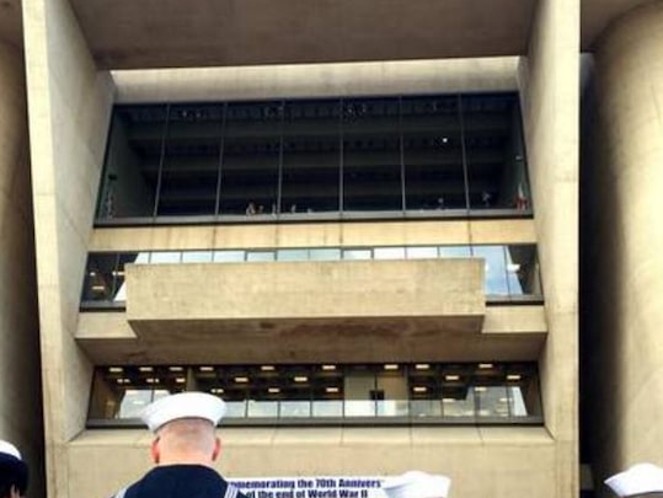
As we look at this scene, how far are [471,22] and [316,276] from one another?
825 cm

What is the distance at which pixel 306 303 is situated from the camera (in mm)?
20466

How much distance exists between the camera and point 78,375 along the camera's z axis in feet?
69.1

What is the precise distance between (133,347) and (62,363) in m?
2.03

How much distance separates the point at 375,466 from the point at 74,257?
8.87 metres

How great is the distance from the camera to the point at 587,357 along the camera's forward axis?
24074 millimetres

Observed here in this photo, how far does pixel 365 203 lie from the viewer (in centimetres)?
2508

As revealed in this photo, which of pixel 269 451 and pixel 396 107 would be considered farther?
pixel 396 107

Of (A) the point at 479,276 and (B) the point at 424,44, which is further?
(B) the point at 424,44

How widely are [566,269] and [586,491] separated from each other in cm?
641

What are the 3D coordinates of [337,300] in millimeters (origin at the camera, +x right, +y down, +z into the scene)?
(140, 1192, 20404)

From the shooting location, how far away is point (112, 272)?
2280cm

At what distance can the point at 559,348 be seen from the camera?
19.7 metres

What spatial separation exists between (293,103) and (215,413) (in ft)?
78.5

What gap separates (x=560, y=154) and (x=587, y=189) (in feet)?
18.7

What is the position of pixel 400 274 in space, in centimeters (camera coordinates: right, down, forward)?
(158, 60, 2039)

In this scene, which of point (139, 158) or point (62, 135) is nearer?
point (62, 135)

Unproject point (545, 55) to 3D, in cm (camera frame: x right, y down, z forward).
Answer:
(507, -457, 2127)

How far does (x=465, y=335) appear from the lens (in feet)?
69.5

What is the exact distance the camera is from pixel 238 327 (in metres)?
21.1

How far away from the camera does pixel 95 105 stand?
79.9 feet
